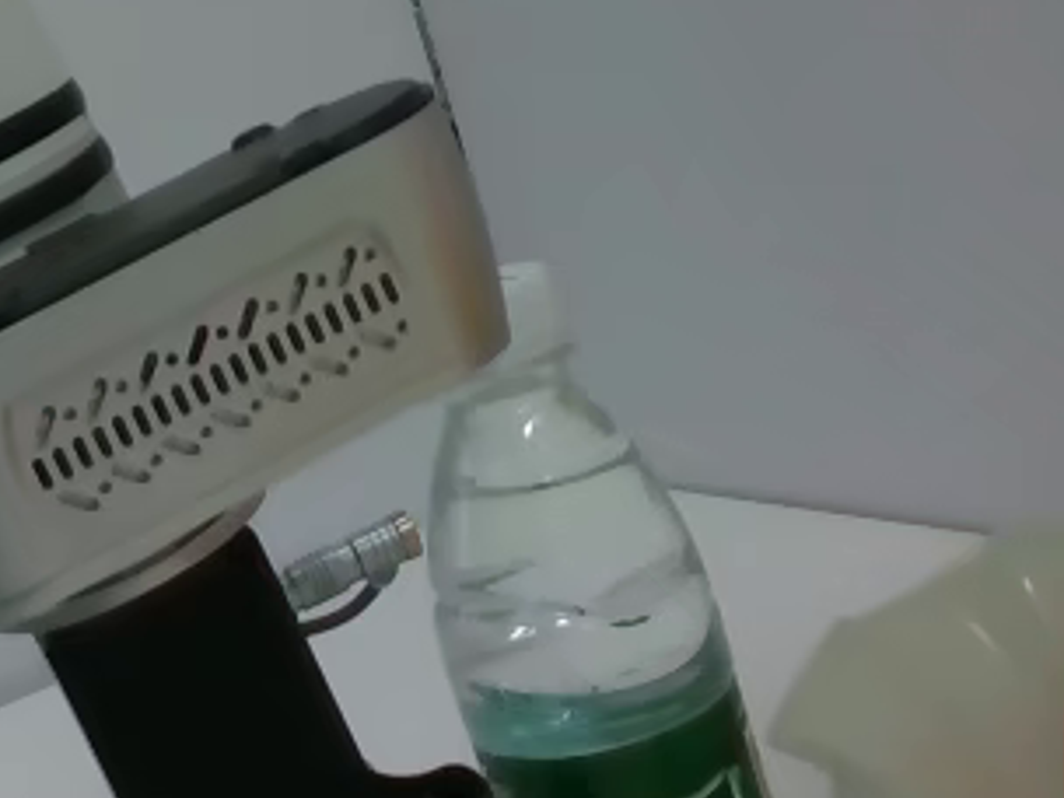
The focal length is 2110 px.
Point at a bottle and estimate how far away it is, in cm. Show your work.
Position in the image: (603, 771)
Edges: (450, 674), (711, 595)
Span in the image = √((711 - 450)² + (674 - 595)²) = 273 px
Physical span ≈ 5.8 cm
Distance = focal length · physical span / span in the image = 2110 · 5.8 / 273 = 44.8 cm
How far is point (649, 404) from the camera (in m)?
0.916
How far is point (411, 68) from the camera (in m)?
0.977
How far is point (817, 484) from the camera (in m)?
0.831
